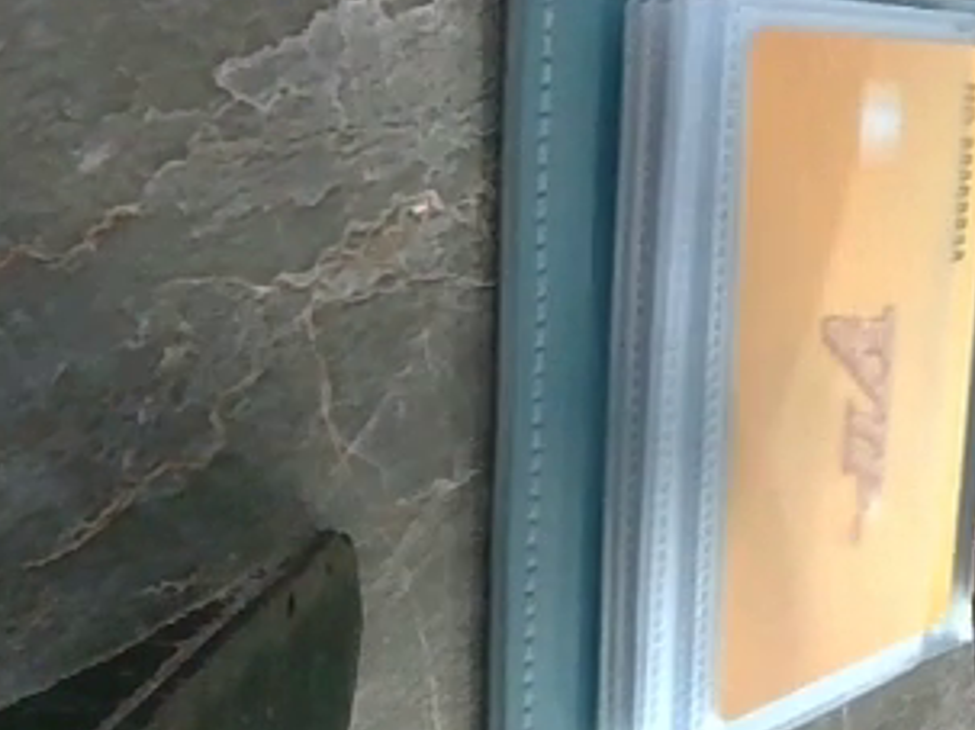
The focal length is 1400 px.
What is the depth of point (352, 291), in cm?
14.8
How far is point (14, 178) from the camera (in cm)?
12.3
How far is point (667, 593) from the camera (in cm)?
17.0
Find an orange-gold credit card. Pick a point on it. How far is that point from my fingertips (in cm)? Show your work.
Where the fingertips would meet: pixel (654, 564), depth ≈ 14.9 cm
Orange-gold credit card: pixel (854, 287), depth ≈ 18.1 cm
Forward = object depth - fingertip depth = 18.1 - 14.9 = 3.2 cm
Right of the fingertips ≈ 2.5 cm
Down from the fingertips ≈ -3.2 cm
Total distance = sqrt(forward^2 + right^2 + down^2) = sqrt(3.2^2 + 2.5^2 + (-3.2)^2) = 5.2 cm
